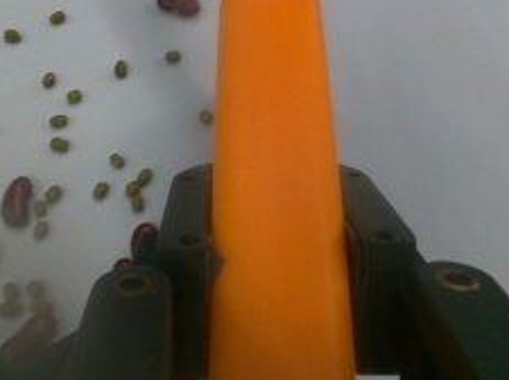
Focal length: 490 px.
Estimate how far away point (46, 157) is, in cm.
15.1
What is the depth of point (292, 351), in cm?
7.3
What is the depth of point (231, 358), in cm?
7.5
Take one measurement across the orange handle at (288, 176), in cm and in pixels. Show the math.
Physical span: about 2.2 cm
Opposite edges: (213, 176), (338, 176)
Span in pixels = 338 - 213 = 125 px
